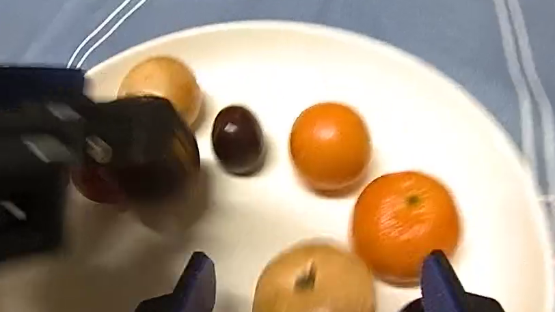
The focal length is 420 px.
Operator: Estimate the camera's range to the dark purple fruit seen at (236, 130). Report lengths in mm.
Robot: It's about 187 millimetres away.
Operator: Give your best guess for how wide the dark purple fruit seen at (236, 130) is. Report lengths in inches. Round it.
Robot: I'd say 1 inch.
